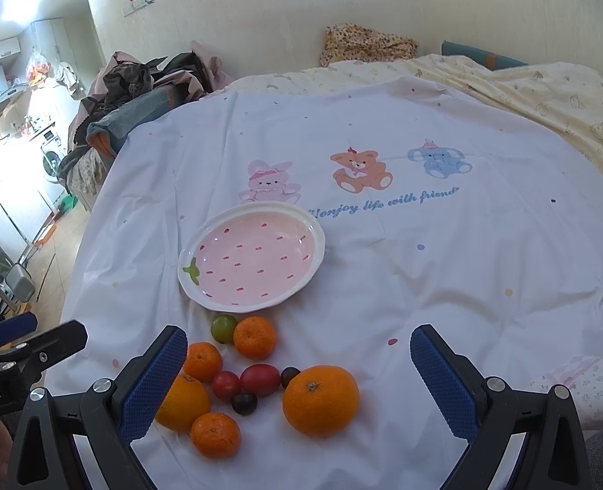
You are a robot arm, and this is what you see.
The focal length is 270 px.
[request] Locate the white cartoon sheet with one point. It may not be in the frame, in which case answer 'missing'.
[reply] (442, 266)
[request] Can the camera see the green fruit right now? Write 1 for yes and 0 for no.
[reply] 1
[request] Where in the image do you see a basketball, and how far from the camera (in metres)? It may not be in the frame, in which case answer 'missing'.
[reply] missing
